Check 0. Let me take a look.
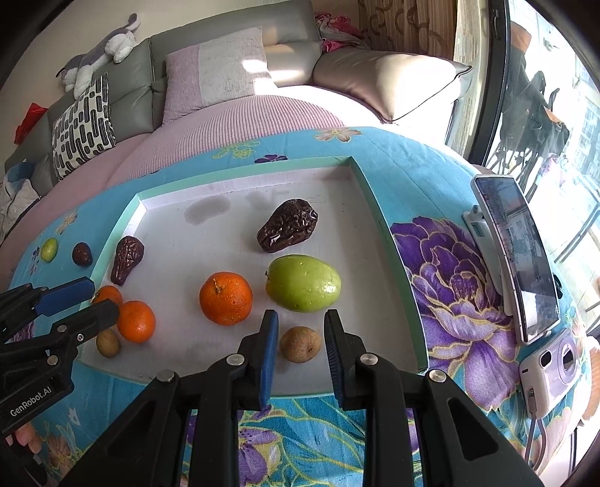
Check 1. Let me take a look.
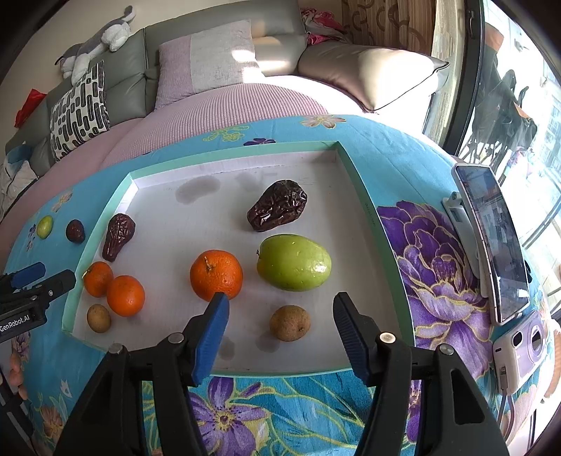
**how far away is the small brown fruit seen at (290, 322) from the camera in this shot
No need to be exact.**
0.13 m

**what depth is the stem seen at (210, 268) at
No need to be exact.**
0.14 m

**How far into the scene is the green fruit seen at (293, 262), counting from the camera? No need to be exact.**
0.13 m

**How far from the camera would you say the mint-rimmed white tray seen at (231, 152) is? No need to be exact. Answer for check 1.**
0.24 m

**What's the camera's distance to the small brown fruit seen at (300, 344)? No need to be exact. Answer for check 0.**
0.13 m

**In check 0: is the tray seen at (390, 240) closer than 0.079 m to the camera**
no

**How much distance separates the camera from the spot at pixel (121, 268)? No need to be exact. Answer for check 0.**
0.19 m

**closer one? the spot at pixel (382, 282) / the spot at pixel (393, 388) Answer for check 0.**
the spot at pixel (393, 388)

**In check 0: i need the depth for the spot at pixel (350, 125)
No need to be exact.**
0.43 m

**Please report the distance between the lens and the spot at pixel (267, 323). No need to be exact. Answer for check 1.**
0.14 m

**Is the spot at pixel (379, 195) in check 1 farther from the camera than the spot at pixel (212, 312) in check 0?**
yes

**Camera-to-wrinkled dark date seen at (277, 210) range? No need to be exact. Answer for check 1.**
0.18 m

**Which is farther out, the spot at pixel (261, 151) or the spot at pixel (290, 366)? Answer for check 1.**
the spot at pixel (261, 151)

